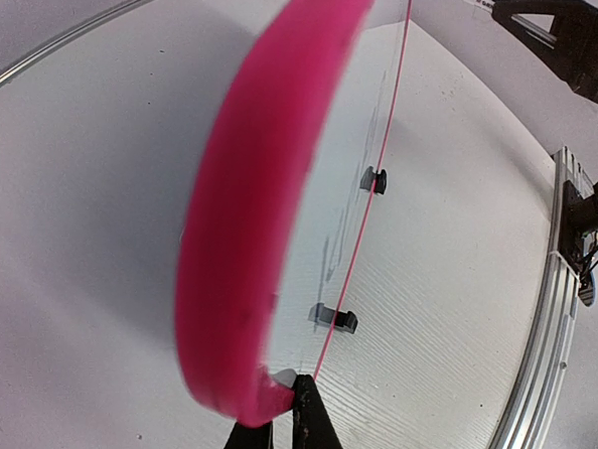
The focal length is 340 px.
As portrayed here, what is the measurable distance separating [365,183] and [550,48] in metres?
0.24

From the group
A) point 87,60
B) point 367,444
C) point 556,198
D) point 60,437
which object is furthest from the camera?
point 556,198

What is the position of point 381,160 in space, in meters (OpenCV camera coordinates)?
(0.098, -0.075, 0.395)

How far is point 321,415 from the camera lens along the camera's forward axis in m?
0.07

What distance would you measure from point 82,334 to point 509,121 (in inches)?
29.13

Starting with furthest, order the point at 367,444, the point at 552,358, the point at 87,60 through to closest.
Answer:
the point at 552,358 → the point at 87,60 → the point at 367,444

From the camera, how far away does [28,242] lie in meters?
0.23

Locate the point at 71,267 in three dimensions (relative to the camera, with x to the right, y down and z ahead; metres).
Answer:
(-0.188, 0.037, 0.240)

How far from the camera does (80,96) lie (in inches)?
11.59

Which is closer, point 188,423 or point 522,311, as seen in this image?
point 188,423

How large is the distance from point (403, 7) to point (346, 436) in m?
0.70

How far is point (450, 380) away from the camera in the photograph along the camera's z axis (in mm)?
322

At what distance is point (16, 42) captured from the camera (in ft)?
0.90

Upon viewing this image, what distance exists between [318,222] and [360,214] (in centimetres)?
5.0

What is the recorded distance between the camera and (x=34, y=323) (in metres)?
0.21

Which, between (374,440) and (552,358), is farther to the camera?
(552,358)

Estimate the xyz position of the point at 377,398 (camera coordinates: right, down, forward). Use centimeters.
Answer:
(7.4, 16.3, 29.0)

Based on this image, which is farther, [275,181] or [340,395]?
[340,395]

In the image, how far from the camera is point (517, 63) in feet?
1.76

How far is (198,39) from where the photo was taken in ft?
1.23

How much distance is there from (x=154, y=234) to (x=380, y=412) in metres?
0.26

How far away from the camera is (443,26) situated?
0.58 m

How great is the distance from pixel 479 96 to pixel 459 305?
41.8 cm
